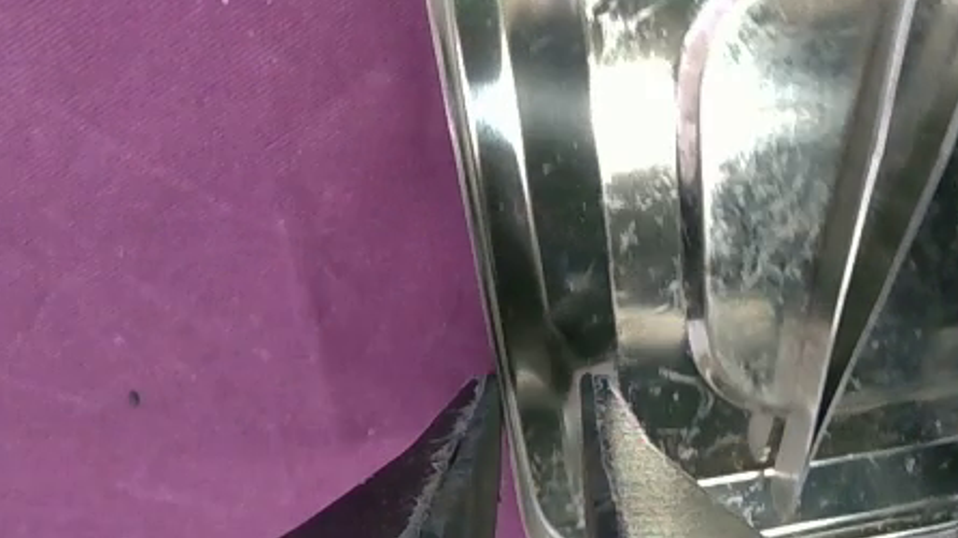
depth from camera for the cloth seen at (x=147, y=151)
Use cm. No need to be exact. Reply in plain English.
=> The estimated depth of the cloth seen at (x=147, y=151) from the camera is 13 cm.
Does the cloth seen at (x=147, y=151) lie on the left-hand or right-hand side of the gripper? Reply in plain English.
=> The cloth seen at (x=147, y=151) is positioned to the gripper's left.
